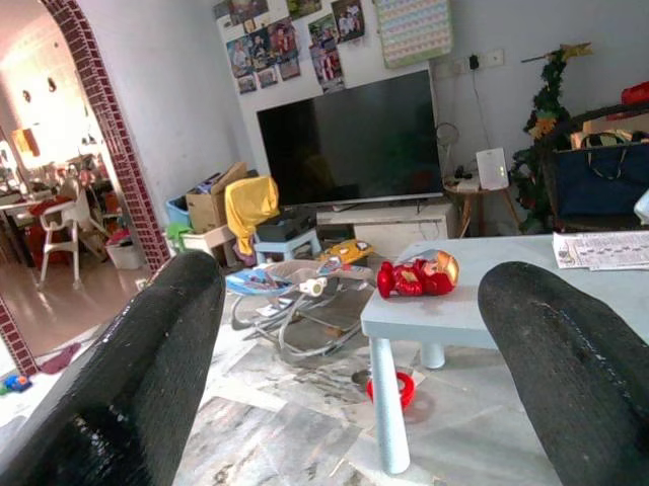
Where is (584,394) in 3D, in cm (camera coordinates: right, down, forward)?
(4.1, 2.5, 6.6)

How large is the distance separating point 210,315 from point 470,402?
1287 mm

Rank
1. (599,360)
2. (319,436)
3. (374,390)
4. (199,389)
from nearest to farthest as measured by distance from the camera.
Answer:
(599,360), (199,389), (374,390), (319,436)

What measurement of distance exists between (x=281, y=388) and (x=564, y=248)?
1.002m

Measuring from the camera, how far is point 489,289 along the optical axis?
98 millimetres

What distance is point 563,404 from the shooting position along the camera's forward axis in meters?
0.071

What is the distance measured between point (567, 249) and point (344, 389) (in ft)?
2.638

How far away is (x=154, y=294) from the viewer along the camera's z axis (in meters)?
0.072

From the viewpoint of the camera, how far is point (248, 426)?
130.4 cm

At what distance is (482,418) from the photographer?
114.4 centimetres

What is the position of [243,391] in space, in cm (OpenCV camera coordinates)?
(-30.4, 54.0, 147.7)

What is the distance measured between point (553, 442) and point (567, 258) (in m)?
1.047

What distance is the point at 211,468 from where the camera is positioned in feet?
3.870

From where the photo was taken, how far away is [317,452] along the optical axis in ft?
3.797

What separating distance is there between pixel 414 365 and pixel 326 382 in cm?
31.1

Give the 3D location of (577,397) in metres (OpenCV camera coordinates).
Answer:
(0.041, 0.026, 0.068)

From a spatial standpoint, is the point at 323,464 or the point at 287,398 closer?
the point at 323,464

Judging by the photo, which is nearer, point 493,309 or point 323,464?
point 493,309

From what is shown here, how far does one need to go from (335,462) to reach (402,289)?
54.4 centimetres

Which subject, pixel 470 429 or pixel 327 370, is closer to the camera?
pixel 470 429

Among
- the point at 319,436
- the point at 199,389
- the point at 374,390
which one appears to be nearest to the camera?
the point at 199,389

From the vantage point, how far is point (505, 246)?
43.88 inches

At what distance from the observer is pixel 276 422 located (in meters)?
1.298
